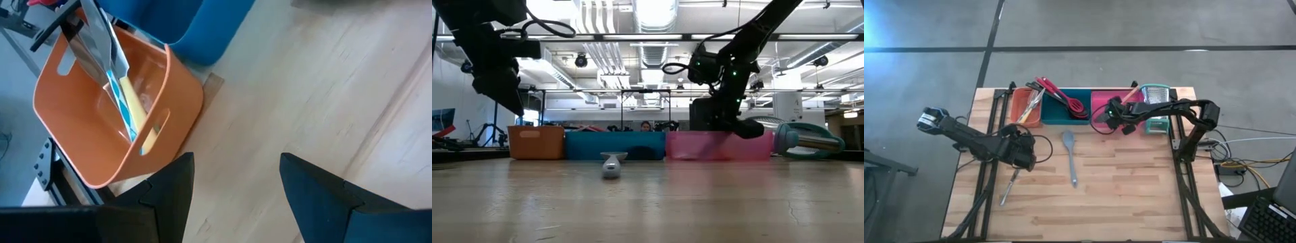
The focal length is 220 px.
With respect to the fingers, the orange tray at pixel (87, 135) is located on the left.
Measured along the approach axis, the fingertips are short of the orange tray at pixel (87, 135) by 15.2 cm.
